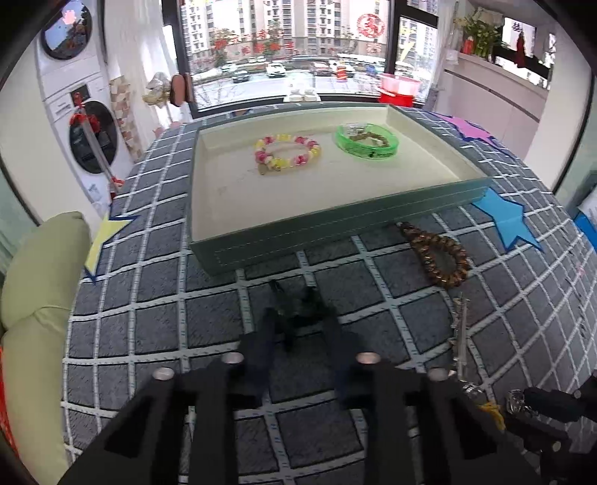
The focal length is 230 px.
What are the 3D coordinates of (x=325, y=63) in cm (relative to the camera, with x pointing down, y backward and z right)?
(-162.2, -143.6, 20.7)

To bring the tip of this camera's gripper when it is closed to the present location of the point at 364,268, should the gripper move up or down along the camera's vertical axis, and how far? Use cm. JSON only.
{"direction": "up", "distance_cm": 2.6}

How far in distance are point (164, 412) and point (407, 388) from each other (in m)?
0.078

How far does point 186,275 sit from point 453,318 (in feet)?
0.609

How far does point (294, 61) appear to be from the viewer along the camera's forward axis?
55.28 inches

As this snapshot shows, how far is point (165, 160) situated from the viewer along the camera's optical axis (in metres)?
0.258

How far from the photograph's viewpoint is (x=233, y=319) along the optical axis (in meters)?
0.130

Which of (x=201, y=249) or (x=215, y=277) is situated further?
(x=215, y=277)

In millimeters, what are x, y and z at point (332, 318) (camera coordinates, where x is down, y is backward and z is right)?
(31, -108, 15)

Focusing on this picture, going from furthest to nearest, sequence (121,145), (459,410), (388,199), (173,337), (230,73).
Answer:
(230,73), (121,145), (388,199), (173,337), (459,410)

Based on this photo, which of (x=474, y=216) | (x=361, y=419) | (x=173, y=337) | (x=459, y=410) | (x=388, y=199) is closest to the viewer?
(x=459, y=410)

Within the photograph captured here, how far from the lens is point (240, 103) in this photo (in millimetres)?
1580

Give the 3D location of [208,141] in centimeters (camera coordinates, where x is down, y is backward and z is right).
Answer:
(-14.5, -25.3, -11.9)

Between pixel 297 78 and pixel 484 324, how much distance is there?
2.102 m

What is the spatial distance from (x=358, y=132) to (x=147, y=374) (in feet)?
1.055

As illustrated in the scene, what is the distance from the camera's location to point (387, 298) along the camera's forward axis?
5.34 inches

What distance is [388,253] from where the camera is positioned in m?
0.156

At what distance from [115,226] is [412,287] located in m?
0.281

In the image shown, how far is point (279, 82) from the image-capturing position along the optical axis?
153.9cm

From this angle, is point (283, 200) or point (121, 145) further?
point (121, 145)

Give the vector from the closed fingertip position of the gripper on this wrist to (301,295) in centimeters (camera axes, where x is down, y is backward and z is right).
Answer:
(-1.0, -0.8, 0.1)

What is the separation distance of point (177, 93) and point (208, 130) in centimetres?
144.0

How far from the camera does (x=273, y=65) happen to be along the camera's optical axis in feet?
4.640

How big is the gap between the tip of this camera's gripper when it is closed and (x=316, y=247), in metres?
0.051

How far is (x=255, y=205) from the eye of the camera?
0.185 meters

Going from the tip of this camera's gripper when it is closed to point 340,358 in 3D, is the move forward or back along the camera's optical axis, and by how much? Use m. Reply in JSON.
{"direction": "back", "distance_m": 0.051}

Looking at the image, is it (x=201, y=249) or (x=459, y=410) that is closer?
(x=459, y=410)
